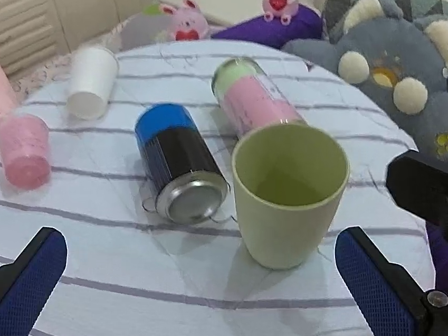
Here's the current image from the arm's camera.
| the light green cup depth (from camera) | 26.4 cm. |
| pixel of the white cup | <89, 82> |
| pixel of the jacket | Not in frame. |
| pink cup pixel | <24, 148> |
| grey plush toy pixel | <401, 84> |
